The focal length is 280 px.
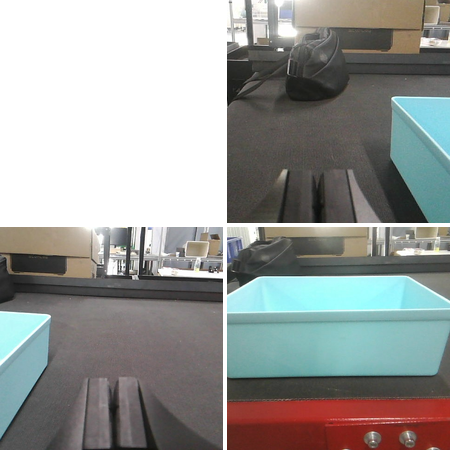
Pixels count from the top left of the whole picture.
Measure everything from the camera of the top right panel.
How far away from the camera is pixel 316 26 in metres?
1.267

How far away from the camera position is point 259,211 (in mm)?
84

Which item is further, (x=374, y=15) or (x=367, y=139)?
(x=374, y=15)

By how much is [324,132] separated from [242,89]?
1.198ft

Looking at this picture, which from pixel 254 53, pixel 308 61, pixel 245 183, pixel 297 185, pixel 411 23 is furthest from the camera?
pixel 411 23

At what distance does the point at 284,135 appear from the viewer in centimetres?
53.5

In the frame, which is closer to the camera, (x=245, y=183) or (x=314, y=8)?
(x=245, y=183)

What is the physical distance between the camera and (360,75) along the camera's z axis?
1.035 meters

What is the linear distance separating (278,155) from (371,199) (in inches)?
6.85

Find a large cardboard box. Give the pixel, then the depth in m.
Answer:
(359,10), 1.179 m

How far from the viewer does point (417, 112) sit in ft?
1.563

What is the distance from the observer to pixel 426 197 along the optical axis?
0.344 m

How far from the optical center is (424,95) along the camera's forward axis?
89.1cm

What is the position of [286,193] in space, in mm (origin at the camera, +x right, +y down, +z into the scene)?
(-17, 28, 94)

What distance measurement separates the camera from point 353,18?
47.35 inches

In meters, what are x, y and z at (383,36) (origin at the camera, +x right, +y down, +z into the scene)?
(0.198, -0.328, 1.245)

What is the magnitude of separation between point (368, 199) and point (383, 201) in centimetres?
1.8

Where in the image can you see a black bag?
(317, 66)

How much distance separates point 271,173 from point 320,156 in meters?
0.089
